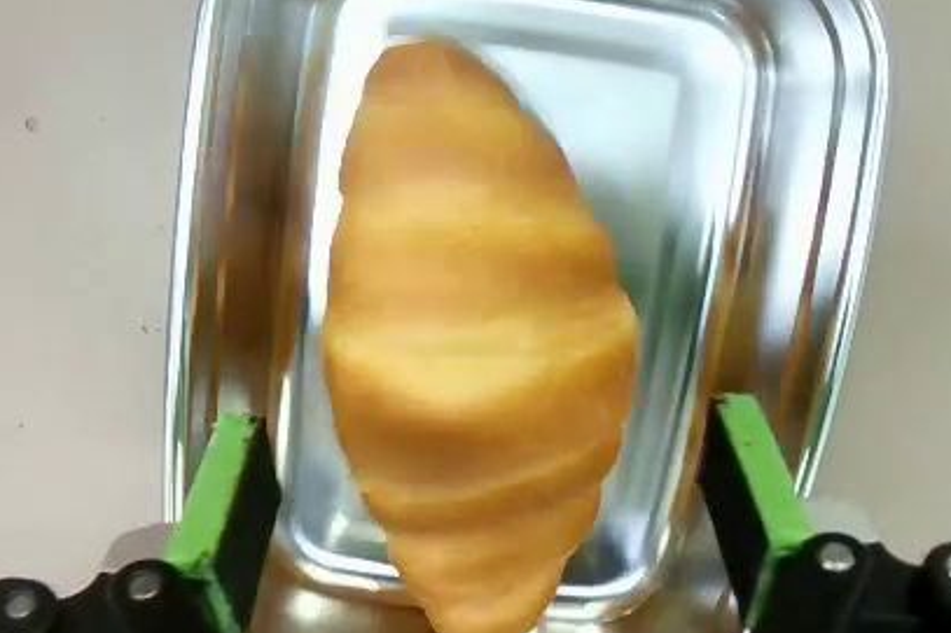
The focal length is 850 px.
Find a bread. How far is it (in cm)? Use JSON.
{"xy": [482, 349], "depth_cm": 15.4}
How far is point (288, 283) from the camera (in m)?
0.201
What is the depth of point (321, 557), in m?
0.215
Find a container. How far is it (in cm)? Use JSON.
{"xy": [814, 92], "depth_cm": 16.2}
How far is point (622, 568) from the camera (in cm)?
21.4
